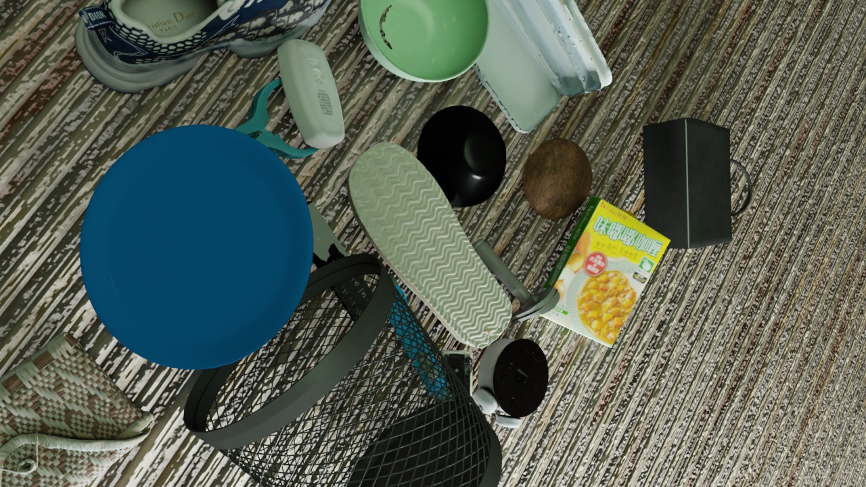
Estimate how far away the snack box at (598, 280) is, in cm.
81.7
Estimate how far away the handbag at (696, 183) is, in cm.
90.7
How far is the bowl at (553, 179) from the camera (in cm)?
81.1
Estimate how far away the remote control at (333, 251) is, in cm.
68.3
